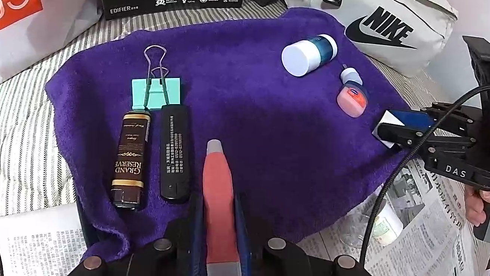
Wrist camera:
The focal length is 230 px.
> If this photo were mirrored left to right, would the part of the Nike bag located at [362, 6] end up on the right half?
no
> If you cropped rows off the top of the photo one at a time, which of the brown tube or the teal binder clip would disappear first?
the teal binder clip
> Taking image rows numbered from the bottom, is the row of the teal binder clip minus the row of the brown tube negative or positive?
positive
